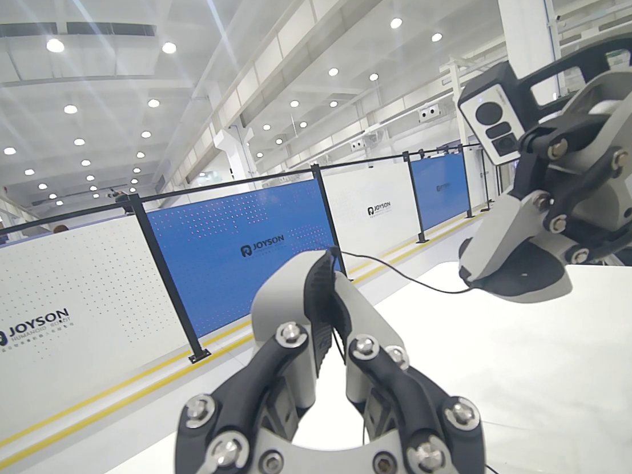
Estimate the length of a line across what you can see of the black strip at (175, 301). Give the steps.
True size ≈ 114.9 cm
Opposite edges: (128, 197), (201, 359)
Apparent size = sqrt((201 - 128)^2 + (359 - 197)^2) = 178 px
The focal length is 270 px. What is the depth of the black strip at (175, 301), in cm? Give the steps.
Depth = focal length * true size / apparent size = 270 * 114.9 / 178 = 174.3 cm
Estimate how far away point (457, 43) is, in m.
4.33
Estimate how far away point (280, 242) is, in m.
2.30
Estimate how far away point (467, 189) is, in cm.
383.6
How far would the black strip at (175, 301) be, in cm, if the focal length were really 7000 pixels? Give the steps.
Depth = focal length * true size / apparent size = 7000 * 114.9 / 178 = 4518.5 cm
